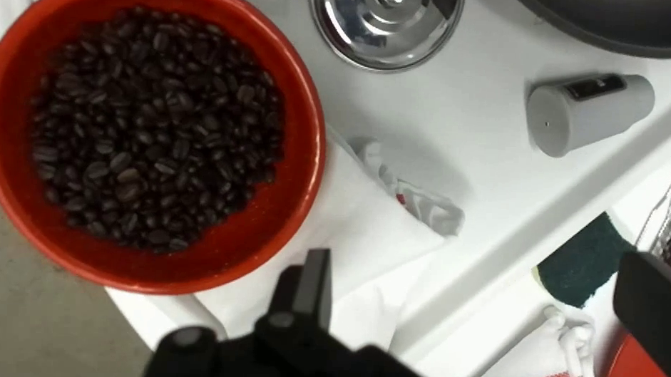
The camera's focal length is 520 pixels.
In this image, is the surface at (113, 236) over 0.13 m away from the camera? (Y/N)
Y.
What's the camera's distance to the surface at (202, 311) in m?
0.334 m.
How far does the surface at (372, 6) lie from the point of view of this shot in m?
0.307 m.
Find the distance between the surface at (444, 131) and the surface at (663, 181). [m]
0.173 m.
